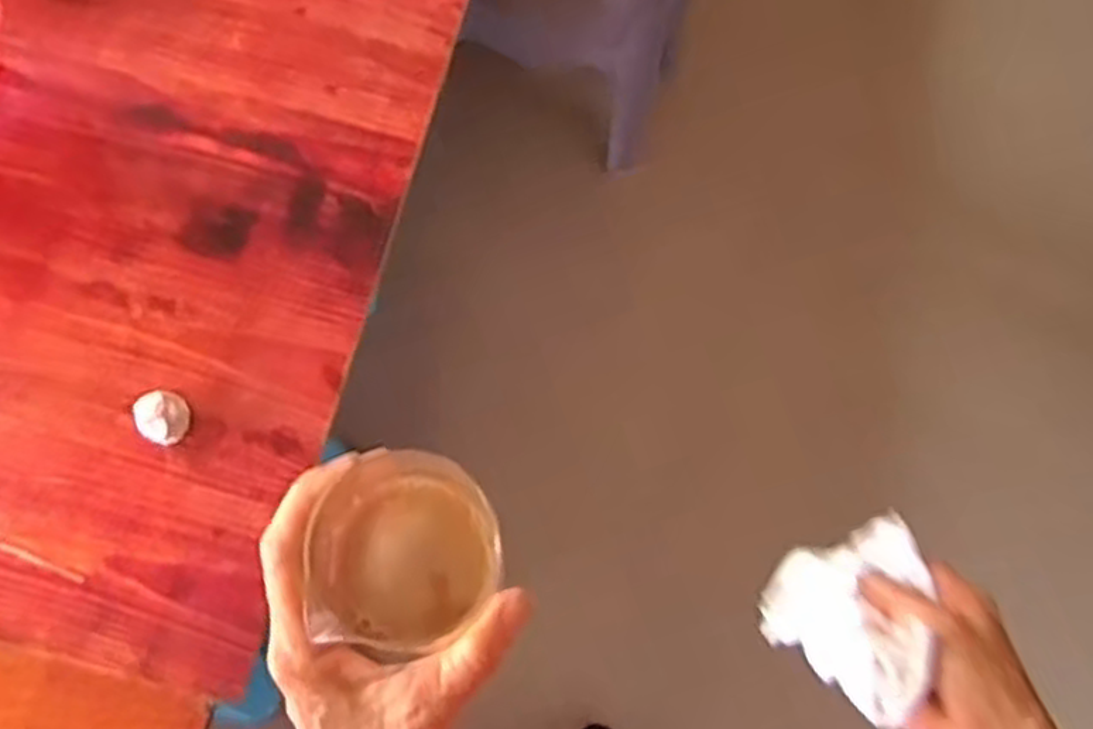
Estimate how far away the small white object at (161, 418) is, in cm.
84.4
